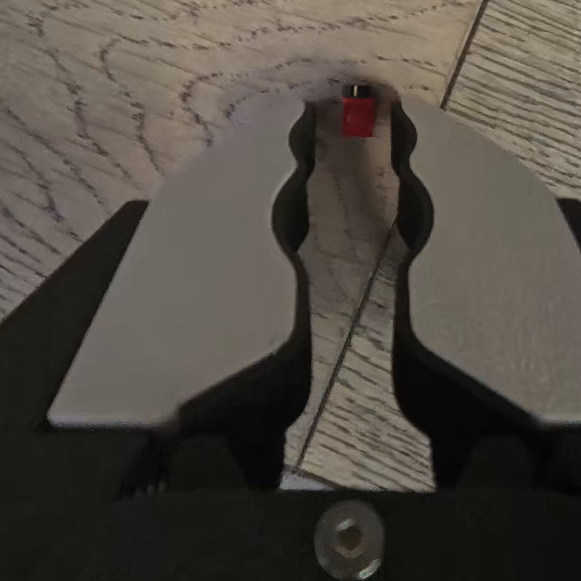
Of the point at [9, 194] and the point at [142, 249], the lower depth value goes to the point at [142, 249].
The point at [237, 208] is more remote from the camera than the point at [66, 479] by 0.026 m.
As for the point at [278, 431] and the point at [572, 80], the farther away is the point at [572, 80].
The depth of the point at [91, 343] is 0.079 m.
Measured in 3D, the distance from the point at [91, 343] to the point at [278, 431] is 0.027 m.
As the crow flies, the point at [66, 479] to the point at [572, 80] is 0.131 m.
